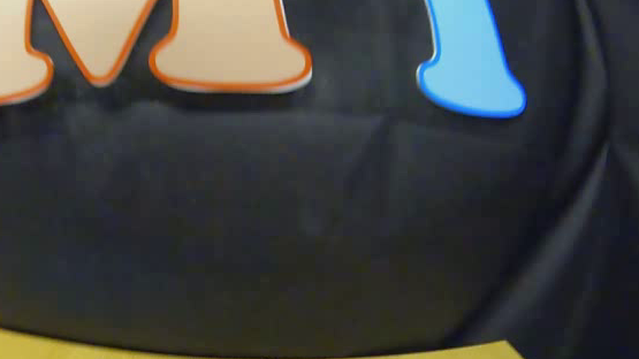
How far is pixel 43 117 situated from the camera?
10.26 inches

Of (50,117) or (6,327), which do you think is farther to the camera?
(6,327)

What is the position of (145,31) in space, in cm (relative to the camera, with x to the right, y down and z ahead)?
(-13.9, -15.5, 27.6)

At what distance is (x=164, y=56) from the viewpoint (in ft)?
0.940

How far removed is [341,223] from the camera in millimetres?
369

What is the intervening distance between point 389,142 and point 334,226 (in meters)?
0.109

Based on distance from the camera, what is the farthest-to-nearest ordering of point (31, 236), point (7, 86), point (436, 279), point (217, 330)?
point (436, 279) > point (217, 330) > point (31, 236) > point (7, 86)

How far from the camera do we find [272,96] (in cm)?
32.3

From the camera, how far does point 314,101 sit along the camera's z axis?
336mm

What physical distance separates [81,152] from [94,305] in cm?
19.8

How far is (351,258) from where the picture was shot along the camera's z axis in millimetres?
382

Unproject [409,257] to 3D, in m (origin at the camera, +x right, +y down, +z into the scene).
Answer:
(0.107, 0.093, 0.402)

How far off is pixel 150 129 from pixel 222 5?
15.1 centimetres

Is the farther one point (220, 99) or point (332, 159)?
point (332, 159)

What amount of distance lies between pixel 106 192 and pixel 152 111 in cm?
9.9

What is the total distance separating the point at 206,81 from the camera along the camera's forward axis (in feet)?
0.993

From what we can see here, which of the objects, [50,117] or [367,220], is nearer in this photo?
[50,117]

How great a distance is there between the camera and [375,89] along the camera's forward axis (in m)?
0.352

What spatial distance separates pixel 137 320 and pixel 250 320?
0.129m

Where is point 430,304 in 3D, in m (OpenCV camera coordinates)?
(0.155, 0.167, 0.434)

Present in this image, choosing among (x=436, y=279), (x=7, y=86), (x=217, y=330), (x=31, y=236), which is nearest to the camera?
(x=7, y=86)

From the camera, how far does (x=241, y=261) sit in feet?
1.148

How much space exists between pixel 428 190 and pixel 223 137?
0.223m
